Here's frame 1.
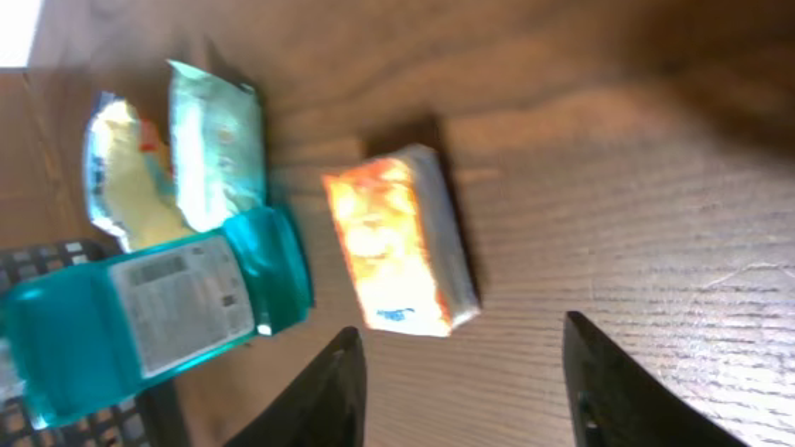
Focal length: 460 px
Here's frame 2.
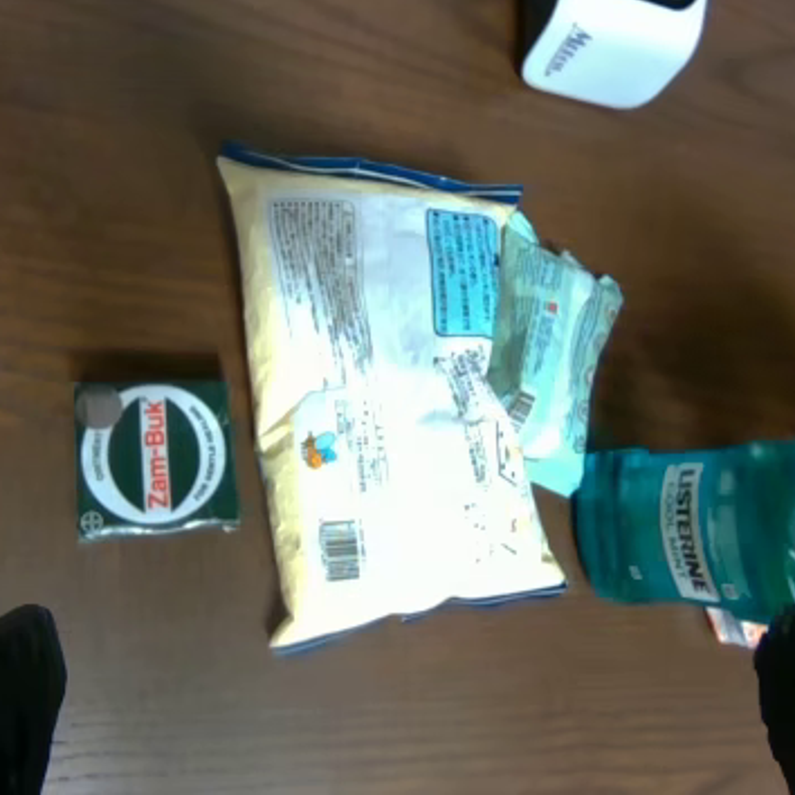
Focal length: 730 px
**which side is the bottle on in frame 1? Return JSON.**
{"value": "left"}

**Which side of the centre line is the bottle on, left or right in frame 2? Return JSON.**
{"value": "right"}

